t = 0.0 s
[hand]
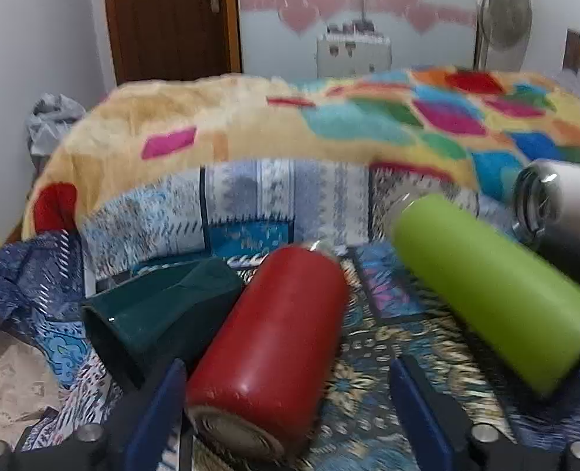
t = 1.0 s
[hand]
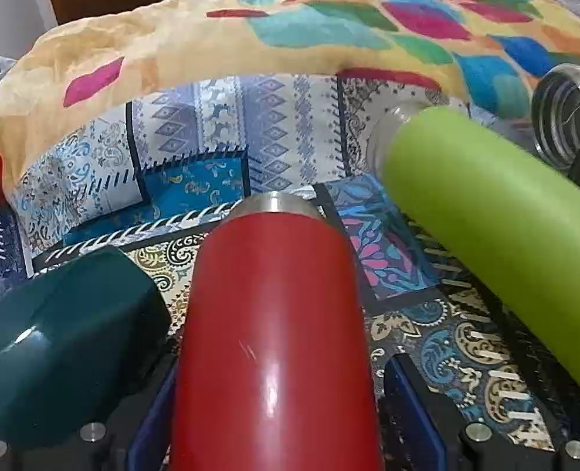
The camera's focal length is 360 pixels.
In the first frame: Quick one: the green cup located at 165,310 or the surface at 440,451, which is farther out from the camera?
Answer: That would be the green cup located at 165,310.
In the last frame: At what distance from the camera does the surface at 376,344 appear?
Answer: Approximately 142mm.
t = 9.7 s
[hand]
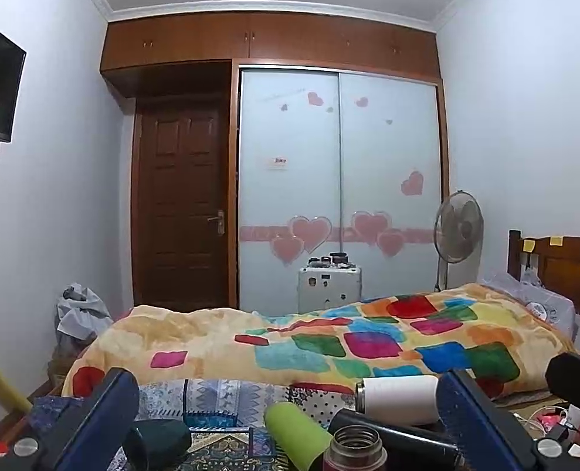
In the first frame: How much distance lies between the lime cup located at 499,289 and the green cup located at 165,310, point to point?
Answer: About 181mm apart.
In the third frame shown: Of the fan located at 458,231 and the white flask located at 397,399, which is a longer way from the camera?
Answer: That would be the fan.
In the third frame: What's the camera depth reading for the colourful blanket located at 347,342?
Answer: Its depth is about 998mm.
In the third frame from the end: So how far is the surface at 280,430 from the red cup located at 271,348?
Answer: About 37mm.
